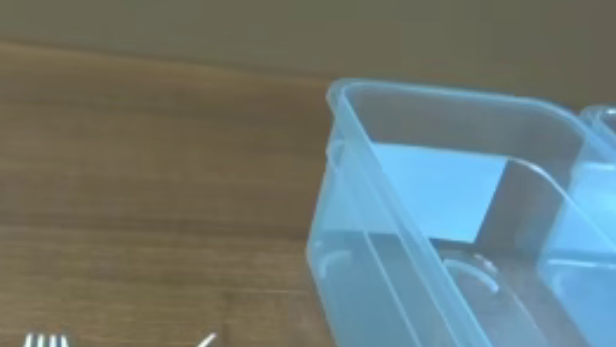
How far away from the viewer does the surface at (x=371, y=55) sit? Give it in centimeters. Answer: About 65.9 centimeters.
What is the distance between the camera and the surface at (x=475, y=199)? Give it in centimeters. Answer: About 45.4 centimeters.
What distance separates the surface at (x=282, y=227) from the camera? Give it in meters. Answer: About 0.454 meters.
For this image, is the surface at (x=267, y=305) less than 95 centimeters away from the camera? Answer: Yes.
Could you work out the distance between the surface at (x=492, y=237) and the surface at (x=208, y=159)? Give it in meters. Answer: About 0.175 meters.
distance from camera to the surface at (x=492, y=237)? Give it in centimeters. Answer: About 47.0 centimeters.
